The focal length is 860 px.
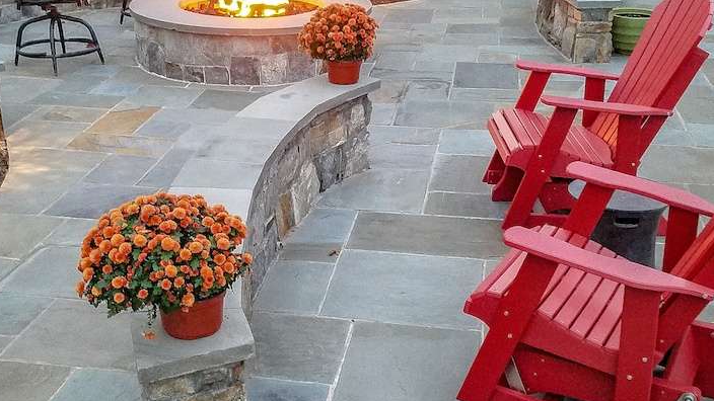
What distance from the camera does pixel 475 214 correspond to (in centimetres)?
440

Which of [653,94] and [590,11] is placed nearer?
[653,94]

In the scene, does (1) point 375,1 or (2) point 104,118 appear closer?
(2) point 104,118

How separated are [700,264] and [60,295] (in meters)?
2.42

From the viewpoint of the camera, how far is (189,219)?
232 cm

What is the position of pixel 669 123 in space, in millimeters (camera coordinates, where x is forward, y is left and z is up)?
(5712, -2011, 502)

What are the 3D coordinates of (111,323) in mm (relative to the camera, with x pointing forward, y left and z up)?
(3313, 971, -487)

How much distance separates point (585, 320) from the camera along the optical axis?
8.82 ft

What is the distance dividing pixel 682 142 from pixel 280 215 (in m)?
2.73

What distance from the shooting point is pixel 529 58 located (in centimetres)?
729

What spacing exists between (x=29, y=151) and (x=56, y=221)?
43.8 inches

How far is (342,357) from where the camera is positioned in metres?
3.16

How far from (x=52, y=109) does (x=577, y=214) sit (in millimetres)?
4039

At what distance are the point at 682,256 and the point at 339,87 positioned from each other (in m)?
2.17

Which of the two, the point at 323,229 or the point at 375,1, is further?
the point at 375,1

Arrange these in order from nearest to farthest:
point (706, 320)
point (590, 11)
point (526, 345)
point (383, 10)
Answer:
point (526, 345)
point (706, 320)
point (590, 11)
point (383, 10)

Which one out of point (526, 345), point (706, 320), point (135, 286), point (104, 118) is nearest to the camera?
point (135, 286)

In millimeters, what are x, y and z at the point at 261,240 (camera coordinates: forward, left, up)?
(3597, 407, -169)

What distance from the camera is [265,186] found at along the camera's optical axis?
362 cm

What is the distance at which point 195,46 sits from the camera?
21.1 feet

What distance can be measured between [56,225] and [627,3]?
6761 mm

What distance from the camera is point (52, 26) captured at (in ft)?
21.8

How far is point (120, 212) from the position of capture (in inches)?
91.8
